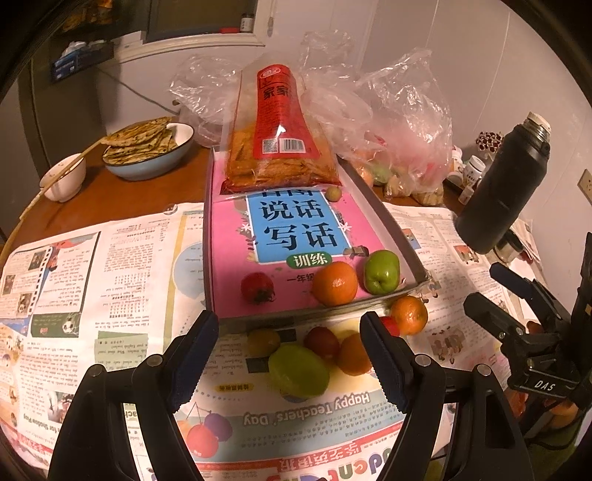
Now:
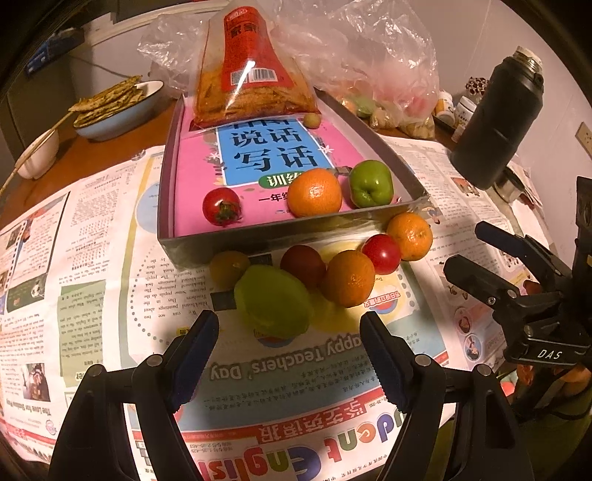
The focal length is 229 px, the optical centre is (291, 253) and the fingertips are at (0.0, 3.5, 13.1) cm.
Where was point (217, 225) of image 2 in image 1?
[253, 305]
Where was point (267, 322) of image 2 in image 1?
[291, 384]
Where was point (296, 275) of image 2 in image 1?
[316, 352]
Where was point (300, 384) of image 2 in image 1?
[313, 430]
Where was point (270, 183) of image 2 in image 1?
[296, 263]
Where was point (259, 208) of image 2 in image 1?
[287, 289]
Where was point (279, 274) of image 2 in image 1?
[303, 350]
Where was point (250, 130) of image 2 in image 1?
[277, 200]
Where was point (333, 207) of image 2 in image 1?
[350, 297]
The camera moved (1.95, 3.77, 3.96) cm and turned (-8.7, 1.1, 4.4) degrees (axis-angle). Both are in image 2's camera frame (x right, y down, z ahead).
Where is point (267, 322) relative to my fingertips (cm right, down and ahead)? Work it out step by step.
Same point in image 1: (291, 384)
Lens distortion: too large to triangulate
Estimated depth ≈ 11.9 cm
Right of the camera = (x - centre x) * depth / focal length = (267 - 291) * 11.9 / 229 = -1.2 cm
Down from the camera = (y - centre y) * depth / focal length = (322 - 253) * 11.9 / 229 = 3.6 cm
Offset = (right, down, depth) - fingertips = (-1.2, 3.6, 11.9) - (0.0, 3.5, 13.1) = (-1.2, 0.1, -1.2) cm
Would the fingertips close on that exact spot? yes
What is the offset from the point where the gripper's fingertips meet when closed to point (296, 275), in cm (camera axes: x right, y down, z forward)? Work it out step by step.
Same point in image 1: (316, 352)
Lens distortion: too large to triangulate
Estimated depth ≈ 14.5 cm
Right of the camera = (x - centre x) * depth / focal length = (296 - 291) * 14.5 / 229 = 0.3 cm
Down from the camera = (y - centre y) * depth / focal length = (275 - 253) * 14.5 / 229 = 1.4 cm
Offset = (right, down, depth) - fingertips = (0.3, 1.4, 14.5) - (0.0, 3.5, 13.1) = (0.3, -2.1, 1.4) cm
Would the fingertips close on that exact spot? no
